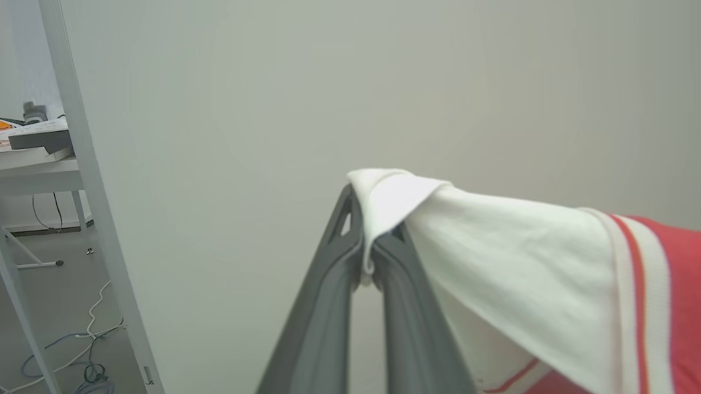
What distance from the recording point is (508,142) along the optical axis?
38.8cm

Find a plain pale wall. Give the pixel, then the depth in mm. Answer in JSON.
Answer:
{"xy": [394, 41], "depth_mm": 333}

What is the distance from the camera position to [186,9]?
1.059 feet

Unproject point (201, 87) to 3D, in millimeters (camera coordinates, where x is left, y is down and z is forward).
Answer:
(162, -119, 349)

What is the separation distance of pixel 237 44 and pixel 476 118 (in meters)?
0.28

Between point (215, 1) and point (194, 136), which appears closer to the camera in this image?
point (215, 1)

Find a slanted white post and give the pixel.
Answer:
(99,210)

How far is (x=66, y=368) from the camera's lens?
0.99 m

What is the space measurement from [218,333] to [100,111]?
34.6cm

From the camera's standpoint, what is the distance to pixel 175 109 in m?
0.36

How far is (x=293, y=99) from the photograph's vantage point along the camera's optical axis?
0.35 metres

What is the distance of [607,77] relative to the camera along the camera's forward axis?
0.36m

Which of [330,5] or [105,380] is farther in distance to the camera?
[105,380]

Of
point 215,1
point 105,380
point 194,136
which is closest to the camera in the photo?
point 215,1

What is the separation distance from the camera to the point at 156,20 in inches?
12.84

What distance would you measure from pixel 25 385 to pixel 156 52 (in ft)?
3.89

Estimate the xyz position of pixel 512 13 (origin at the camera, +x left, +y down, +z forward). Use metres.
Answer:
(-0.175, -0.199, 0.333)

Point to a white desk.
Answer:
(1,169)

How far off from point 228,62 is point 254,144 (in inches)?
3.66

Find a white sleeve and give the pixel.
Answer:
(515, 255)

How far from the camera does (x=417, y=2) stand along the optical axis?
324 mm
